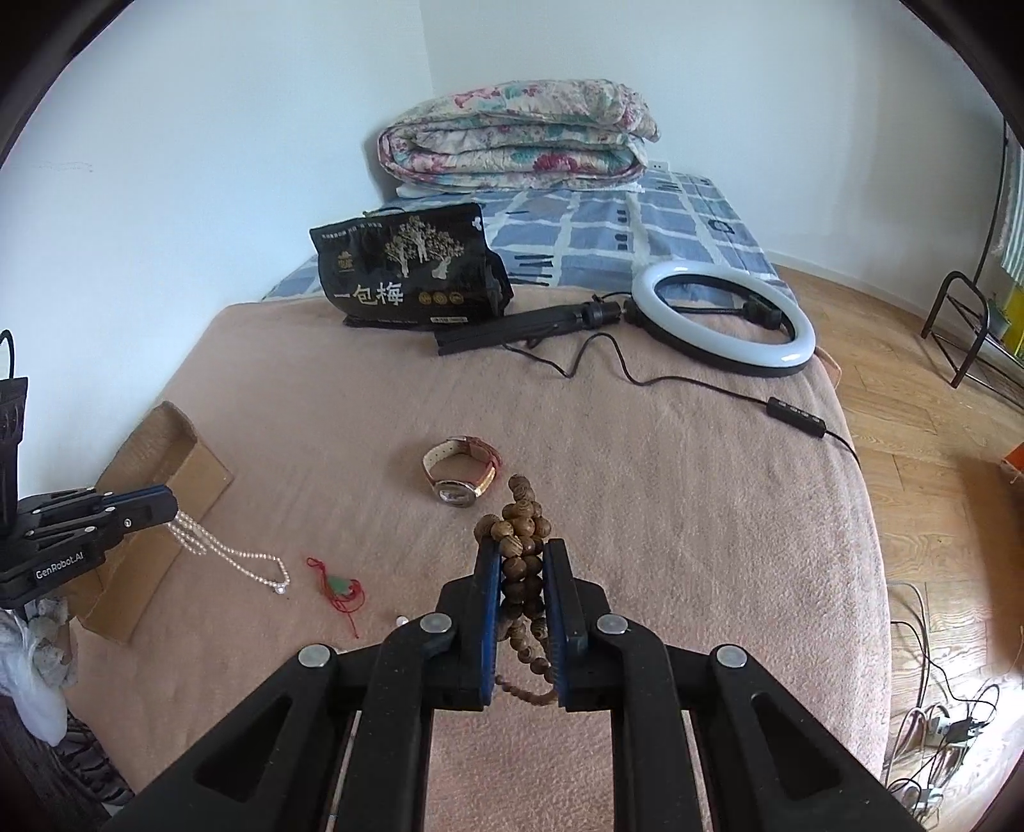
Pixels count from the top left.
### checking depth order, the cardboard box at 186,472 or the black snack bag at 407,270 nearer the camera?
the cardboard box

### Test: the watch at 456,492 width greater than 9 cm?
no

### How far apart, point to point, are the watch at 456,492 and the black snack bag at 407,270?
about 27.0 cm

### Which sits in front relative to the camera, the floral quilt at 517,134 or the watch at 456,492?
the watch

